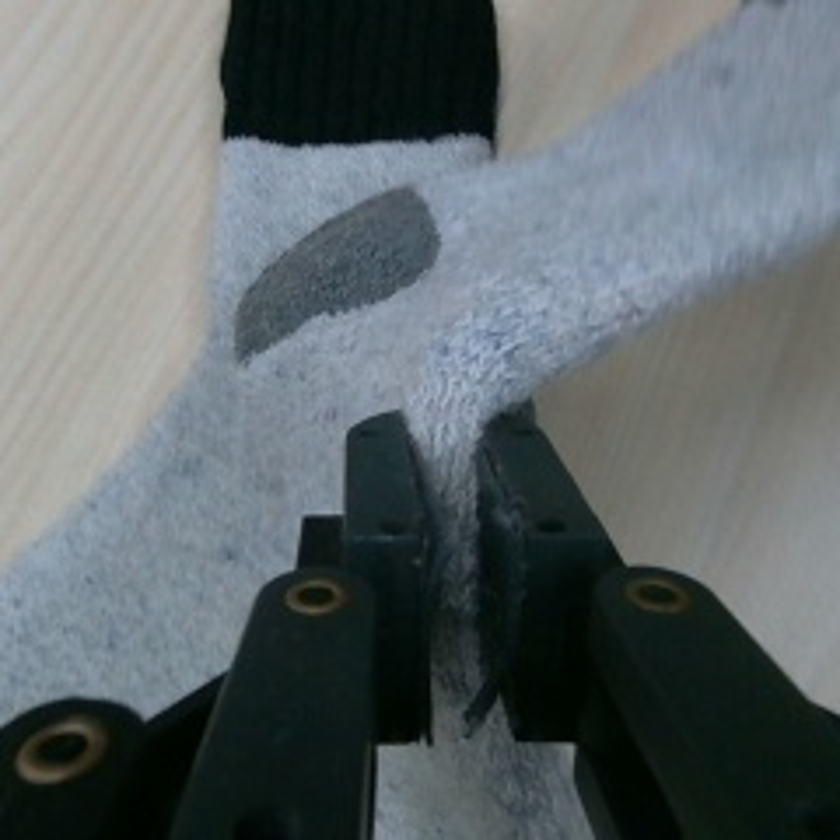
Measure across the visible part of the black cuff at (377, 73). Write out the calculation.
Real size ~ 8.9 cm
Edges: (222, 73), (498, 73)
Apparent size = 498 - 222 = 276 px
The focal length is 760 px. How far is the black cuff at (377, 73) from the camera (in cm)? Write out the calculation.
Depth = focal length * real size / apparent size = 760 * 8.9 / 276 = 24.5 cm
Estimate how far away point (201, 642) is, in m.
0.184
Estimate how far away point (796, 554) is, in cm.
20.7
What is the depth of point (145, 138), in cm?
25.0
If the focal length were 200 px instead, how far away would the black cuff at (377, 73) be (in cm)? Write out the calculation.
Depth = focal length * real size / apparent size = 200 * 8.9 / 276 = 6.4 cm
